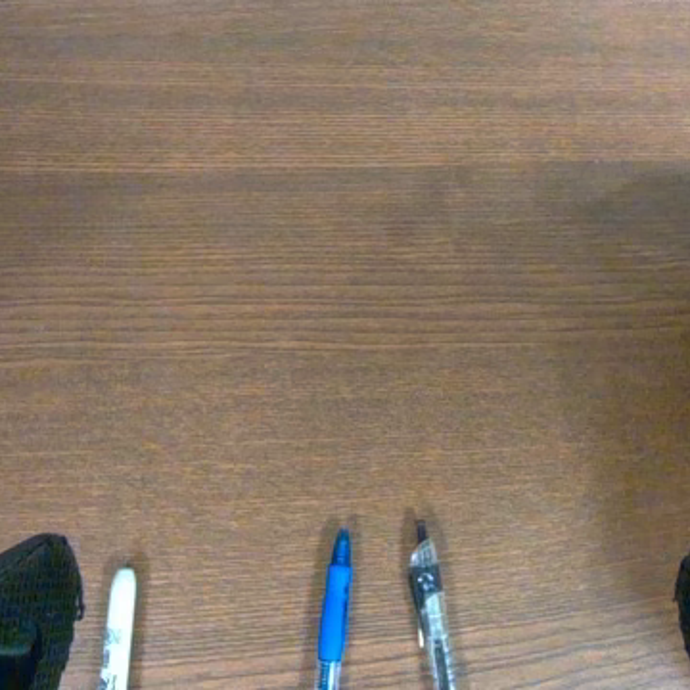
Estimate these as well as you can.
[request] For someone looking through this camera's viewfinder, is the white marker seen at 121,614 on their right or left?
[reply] left
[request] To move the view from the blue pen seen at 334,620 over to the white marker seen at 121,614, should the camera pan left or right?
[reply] left
